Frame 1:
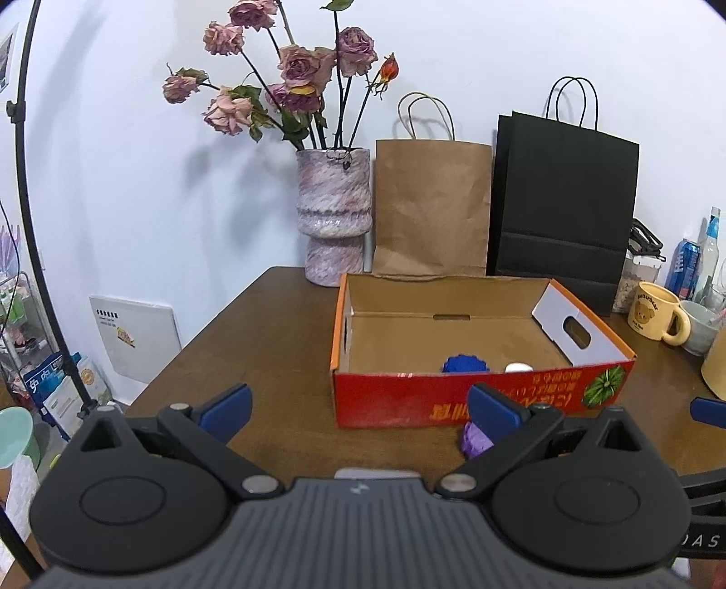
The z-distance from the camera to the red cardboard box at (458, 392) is 28.3 cm.
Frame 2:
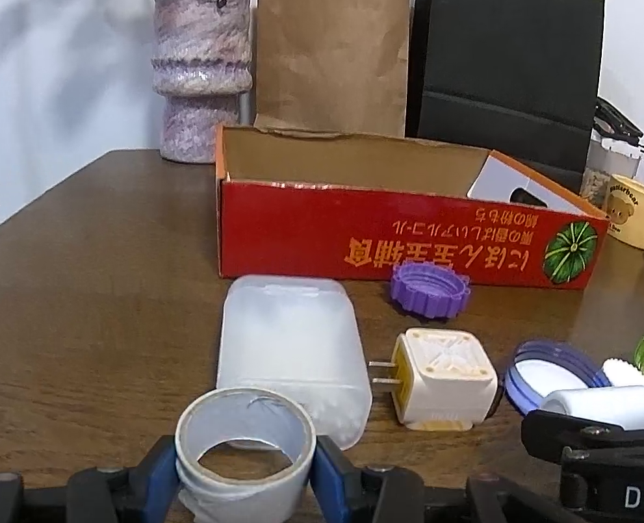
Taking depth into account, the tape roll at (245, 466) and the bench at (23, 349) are 15.2 cm apart.
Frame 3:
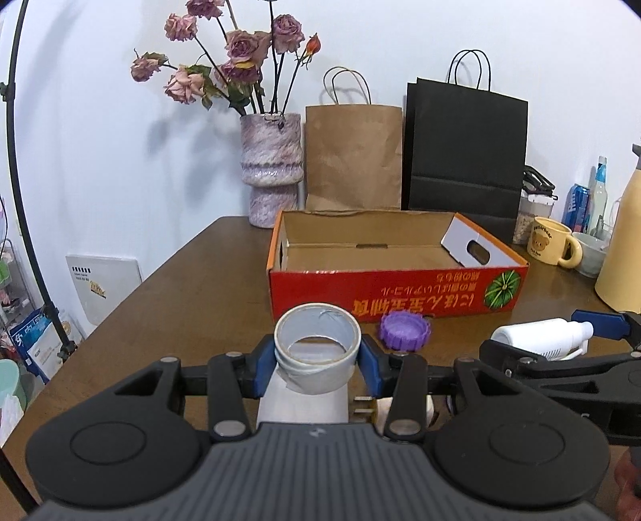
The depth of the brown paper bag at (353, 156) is 59.0 cm.
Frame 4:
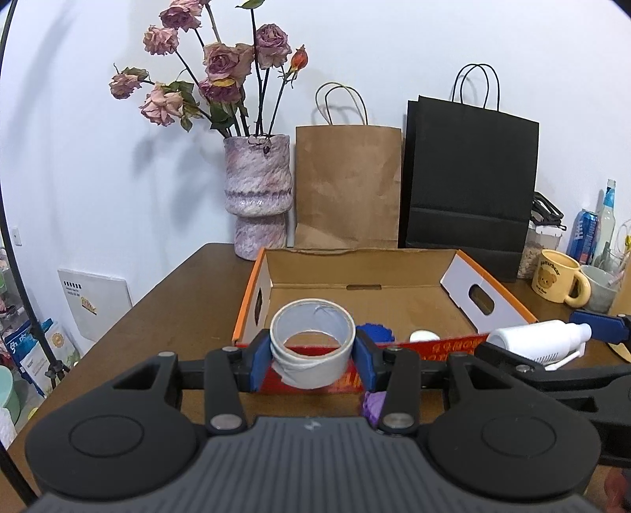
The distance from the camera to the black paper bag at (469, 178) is 45.8 cm.
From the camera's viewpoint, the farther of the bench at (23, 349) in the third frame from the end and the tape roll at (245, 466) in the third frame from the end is the bench.
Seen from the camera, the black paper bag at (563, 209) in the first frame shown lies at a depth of 47.3 cm.
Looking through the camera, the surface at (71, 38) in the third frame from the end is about 64.2 cm away.
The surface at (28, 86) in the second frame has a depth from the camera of 66.7 cm.
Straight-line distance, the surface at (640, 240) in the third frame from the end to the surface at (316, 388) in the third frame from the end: 59.7 cm.
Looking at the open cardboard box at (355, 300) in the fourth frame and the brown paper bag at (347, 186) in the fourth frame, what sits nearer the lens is the open cardboard box.
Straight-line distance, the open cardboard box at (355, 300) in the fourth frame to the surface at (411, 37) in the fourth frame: 54.4 cm.
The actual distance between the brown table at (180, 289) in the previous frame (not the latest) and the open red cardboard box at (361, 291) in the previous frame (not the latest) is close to 26.3 cm.
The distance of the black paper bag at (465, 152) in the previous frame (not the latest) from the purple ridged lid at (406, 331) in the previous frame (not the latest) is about 41.8 cm.
